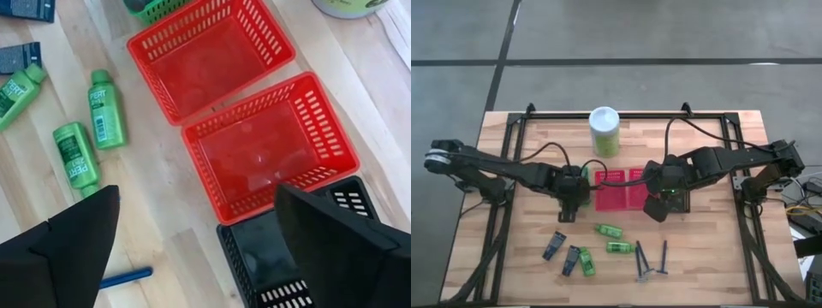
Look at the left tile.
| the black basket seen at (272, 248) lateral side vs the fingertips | right |
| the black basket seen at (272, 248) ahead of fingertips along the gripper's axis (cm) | 17 |
